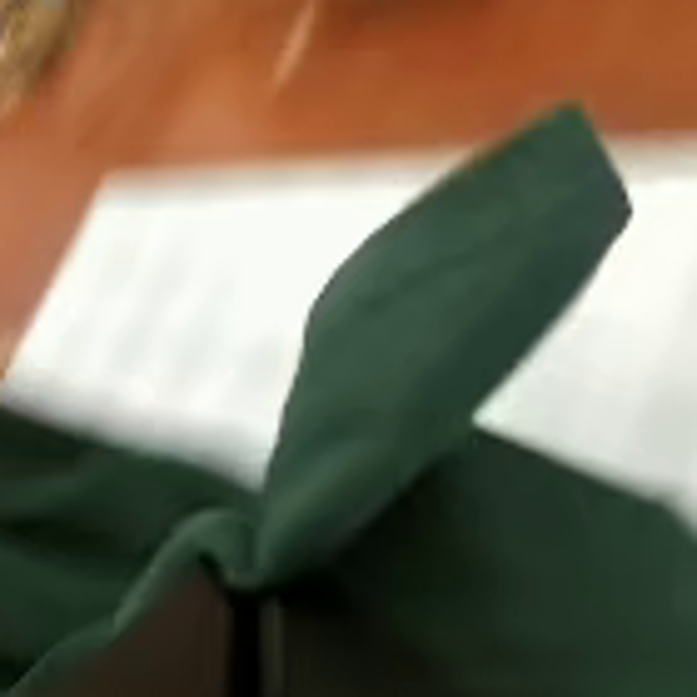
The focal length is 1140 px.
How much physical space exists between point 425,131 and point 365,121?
0.218ft

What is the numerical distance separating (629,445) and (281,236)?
1.142 ft

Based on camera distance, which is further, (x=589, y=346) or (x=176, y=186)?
(x=176, y=186)

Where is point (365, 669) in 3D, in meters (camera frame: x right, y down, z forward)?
(0.002, 0.040, 0.141)

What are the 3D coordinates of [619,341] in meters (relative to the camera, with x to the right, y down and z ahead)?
(0.152, -0.004, 0.663)

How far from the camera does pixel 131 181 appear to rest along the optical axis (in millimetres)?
1054

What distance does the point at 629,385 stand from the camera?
0.645m

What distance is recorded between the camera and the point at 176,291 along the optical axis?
2.987ft

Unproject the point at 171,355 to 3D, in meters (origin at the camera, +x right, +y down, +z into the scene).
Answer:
(-0.136, 0.006, 0.869)

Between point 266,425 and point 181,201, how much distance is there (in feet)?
0.922

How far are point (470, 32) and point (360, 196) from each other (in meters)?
0.166

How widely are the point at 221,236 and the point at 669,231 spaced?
372 millimetres

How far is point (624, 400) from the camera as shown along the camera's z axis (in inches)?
25.32

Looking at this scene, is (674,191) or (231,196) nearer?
(674,191)

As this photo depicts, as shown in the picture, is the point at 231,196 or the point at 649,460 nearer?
the point at 649,460

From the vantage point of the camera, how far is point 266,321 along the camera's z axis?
0.832 m

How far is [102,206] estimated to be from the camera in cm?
103.9

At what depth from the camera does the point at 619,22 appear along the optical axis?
2.683ft

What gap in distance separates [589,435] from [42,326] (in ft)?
1.754

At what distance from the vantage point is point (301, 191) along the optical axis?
0.893 meters

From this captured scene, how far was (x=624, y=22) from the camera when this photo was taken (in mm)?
815
